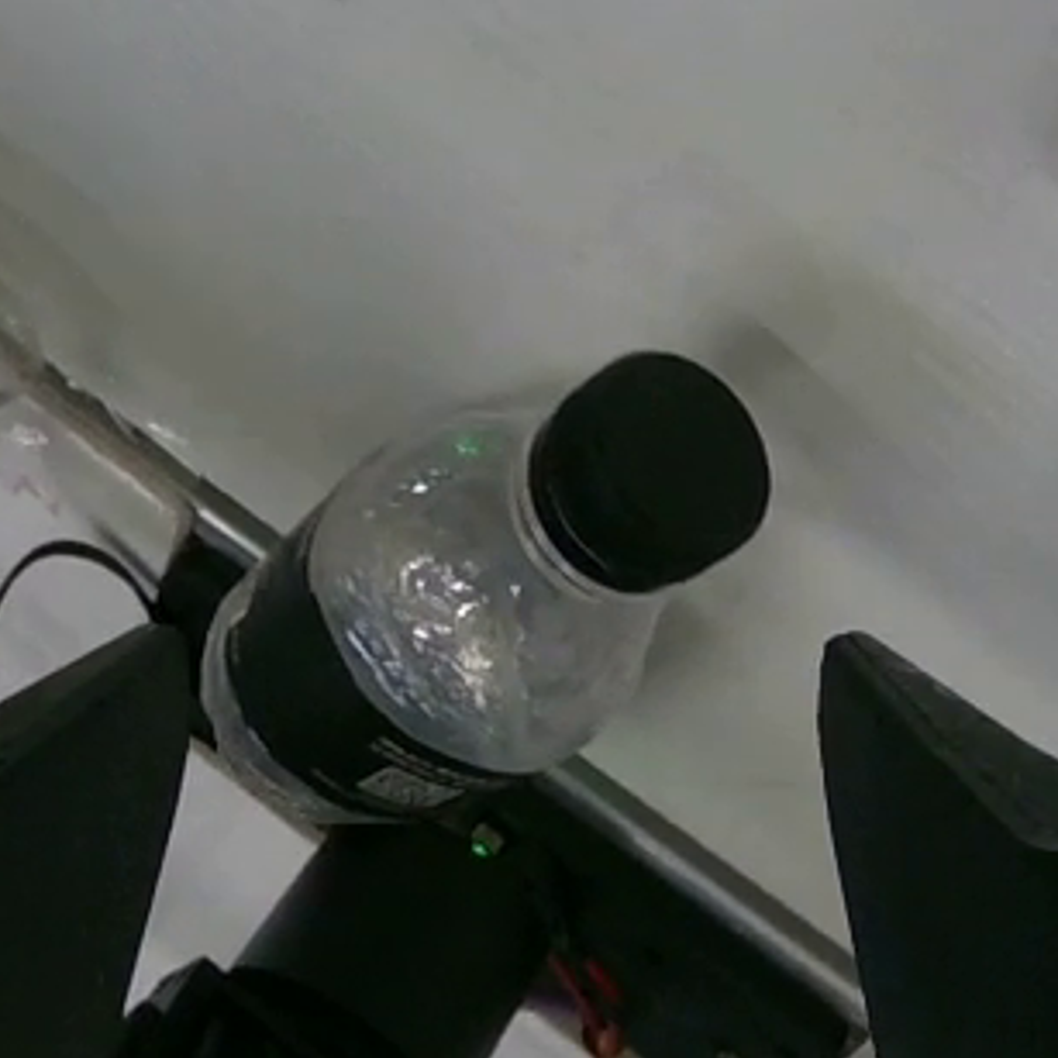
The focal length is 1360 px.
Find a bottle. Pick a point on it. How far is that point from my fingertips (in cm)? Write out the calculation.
Where the fingertips would meet: pixel (498, 657), depth ≈ 14.9 cm
Bottle: pixel (439, 639), depth ≈ 20.8 cm
Forward = object depth − fingertip depth = 20.8 − 14.9 = 5.9 cm
Right of the fingertips ≈ -1.1 cm
Down from the fingertips ≈ 0.5 cm
Total distance = √(forward² + right² + down²) = √(5.9² + (-1.1)² + 0.5²) = 6.0 cm
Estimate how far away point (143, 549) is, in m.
0.325
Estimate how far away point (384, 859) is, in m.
0.310
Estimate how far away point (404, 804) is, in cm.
23.9
